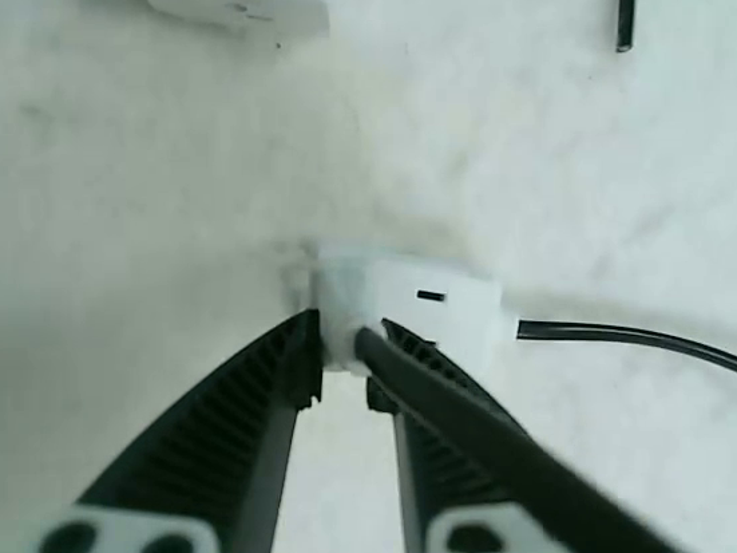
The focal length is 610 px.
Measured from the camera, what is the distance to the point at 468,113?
165mm

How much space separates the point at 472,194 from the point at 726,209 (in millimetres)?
75

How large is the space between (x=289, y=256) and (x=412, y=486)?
83mm

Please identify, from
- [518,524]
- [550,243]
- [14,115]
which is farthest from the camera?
[550,243]

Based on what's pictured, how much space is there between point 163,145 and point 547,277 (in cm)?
10.9

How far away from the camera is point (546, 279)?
0.17m

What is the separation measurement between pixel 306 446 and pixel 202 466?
0.250 ft

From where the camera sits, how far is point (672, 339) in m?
0.17

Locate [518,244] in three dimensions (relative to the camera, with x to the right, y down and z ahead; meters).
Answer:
(0.041, -0.009, 0.169)

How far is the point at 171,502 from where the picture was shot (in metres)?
0.08

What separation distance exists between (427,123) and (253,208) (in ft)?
0.17

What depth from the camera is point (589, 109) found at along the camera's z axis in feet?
0.56

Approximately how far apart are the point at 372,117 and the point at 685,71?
0.09m

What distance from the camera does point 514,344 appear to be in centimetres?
17.0

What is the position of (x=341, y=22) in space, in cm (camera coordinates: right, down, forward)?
(-0.7, -6.7, 15.9)

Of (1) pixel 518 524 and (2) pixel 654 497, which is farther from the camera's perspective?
(2) pixel 654 497

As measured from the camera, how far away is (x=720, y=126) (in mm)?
175

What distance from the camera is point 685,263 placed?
176mm

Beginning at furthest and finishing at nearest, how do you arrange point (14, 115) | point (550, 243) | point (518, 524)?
point (550, 243) → point (14, 115) → point (518, 524)

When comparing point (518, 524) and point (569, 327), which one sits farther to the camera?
point (569, 327)

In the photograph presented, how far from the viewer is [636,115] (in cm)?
17.2

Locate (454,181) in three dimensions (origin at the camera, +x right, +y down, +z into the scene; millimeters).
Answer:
(23, -26, 165)

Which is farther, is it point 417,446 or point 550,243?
point 550,243
